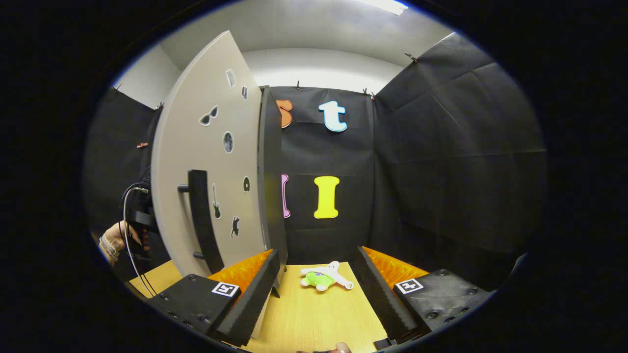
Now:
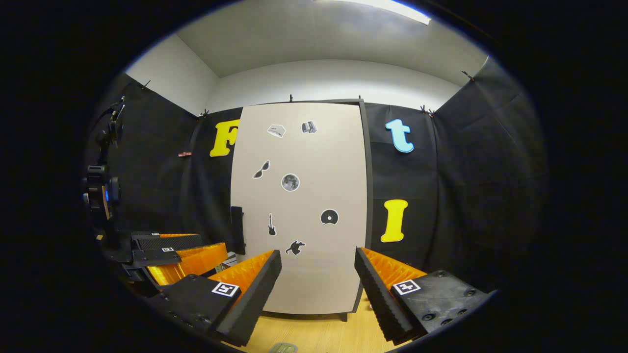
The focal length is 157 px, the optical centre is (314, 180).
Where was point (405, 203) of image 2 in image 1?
[336, 179]
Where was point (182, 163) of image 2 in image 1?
[140, 154]
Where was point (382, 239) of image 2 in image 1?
[316, 215]
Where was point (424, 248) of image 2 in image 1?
[365, 225]
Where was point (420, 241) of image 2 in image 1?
[358, 218]
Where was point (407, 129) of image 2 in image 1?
[342, 110]
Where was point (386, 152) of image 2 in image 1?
[318, 131]
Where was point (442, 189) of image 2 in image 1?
[378, 167]
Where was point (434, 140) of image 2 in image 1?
[372, 120]
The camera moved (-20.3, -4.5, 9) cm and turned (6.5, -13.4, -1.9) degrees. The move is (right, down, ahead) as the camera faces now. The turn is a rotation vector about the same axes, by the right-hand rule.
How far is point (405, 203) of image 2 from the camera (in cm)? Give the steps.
In image 1: (336, 179)
Lens distortion: too large to triangulate
Estimated depth ≈ 88.4 cm
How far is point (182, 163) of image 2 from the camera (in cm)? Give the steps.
In image 1: (140, 154)
Lens distortion: too large to triangulate
Estimated depth ≈ 92.0 cm
